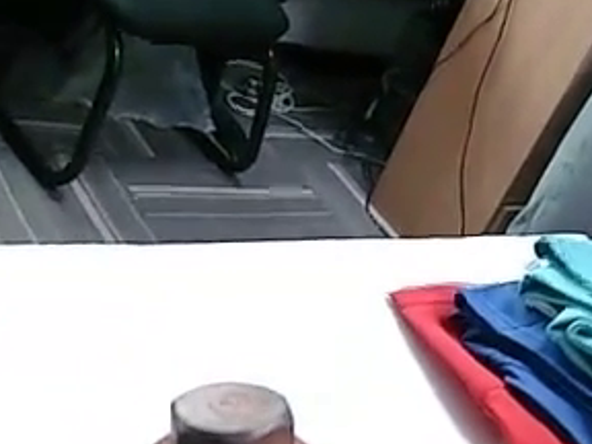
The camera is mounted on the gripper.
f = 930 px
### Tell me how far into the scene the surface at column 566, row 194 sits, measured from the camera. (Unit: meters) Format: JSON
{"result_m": 1.646}

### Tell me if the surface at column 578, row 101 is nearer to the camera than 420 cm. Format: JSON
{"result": true}

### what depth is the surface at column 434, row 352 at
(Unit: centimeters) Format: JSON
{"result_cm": 52.9}

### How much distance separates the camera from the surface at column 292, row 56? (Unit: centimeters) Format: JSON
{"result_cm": 263.0}

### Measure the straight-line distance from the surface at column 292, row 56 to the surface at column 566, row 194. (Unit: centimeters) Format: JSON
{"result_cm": 116.7}

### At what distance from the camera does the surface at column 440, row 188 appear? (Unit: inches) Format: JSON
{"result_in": 80.9}

